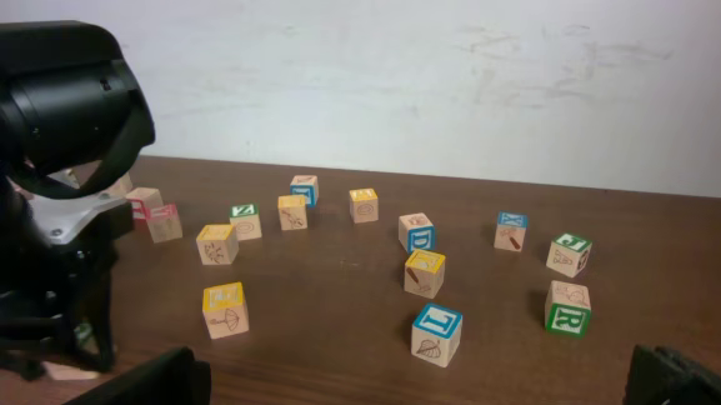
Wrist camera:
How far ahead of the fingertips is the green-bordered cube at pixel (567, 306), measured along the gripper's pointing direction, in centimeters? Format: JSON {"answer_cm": 20.4}
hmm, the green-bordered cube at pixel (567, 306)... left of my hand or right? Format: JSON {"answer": "right"}
